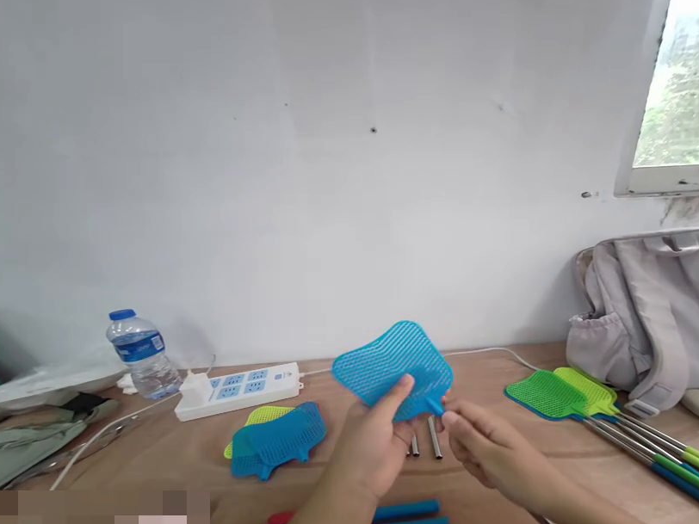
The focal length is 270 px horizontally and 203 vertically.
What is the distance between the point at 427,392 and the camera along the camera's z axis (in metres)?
0.241

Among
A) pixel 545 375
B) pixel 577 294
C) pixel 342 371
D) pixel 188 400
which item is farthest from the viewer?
pixel 577 294

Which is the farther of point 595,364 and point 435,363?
point 595,364

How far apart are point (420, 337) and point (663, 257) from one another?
0.547 metres

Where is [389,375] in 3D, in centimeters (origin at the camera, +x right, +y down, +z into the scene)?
(3.8, 14.3, 24.6)

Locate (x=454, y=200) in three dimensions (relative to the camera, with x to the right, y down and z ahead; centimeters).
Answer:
(20.7, -15.7, 52.5)

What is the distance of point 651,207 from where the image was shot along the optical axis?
484 millimetres

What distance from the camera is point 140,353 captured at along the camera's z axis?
1.843 ft

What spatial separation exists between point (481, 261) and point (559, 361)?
12.46 inches

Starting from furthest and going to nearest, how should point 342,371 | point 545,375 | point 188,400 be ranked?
point 188,400
point 545,375
point 342,371

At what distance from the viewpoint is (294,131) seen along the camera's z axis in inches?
20.08

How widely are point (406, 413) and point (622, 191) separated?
27.78 inches

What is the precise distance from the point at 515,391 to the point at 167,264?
0.754 meters

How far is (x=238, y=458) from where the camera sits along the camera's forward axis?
387 millimetres

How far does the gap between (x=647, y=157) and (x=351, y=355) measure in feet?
2.598

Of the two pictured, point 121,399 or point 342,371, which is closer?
point 342,371

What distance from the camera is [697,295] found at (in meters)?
0.389

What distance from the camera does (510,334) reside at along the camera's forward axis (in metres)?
0.567

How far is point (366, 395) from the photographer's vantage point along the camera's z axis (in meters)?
0.237

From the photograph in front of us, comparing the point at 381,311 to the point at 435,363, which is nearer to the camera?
the point at 435,363

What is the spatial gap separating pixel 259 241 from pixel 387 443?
49.3 cm

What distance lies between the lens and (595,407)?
34.7cm

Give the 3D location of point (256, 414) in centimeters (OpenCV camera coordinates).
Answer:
(-15.5, 34.6, 47.4)
